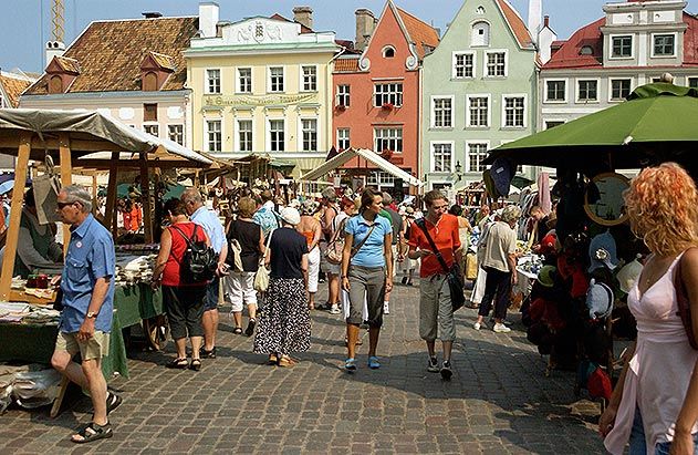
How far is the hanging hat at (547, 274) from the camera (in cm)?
753.5
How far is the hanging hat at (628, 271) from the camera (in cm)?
662.1
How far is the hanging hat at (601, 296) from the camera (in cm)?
630.1
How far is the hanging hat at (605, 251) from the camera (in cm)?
665.2
